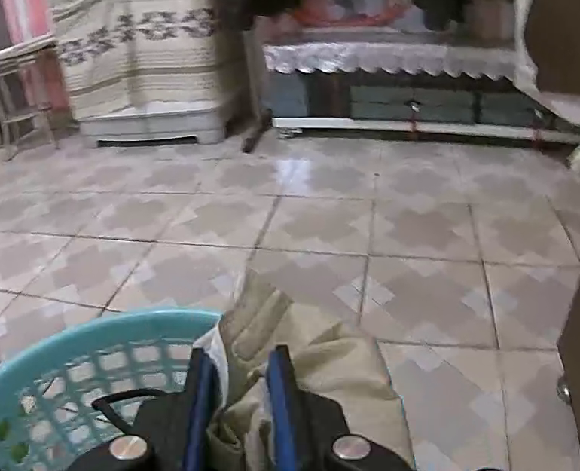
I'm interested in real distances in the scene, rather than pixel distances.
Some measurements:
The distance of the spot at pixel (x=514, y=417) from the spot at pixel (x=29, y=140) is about 265.8cm.
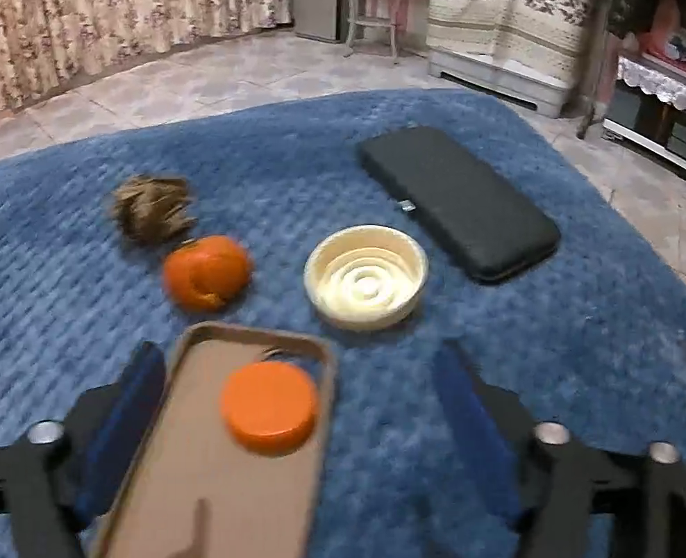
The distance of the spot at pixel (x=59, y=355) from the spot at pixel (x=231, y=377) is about 10.0cm.
